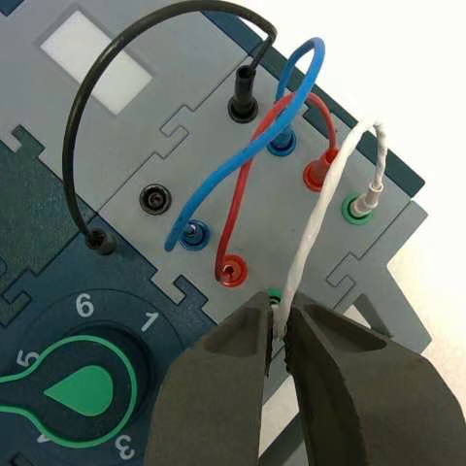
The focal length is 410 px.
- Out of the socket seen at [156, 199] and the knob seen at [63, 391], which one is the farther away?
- The socket
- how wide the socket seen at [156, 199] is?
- Approximately 1.4 centimeters
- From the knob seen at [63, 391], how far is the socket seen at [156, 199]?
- Approximately 8.4 centimeters
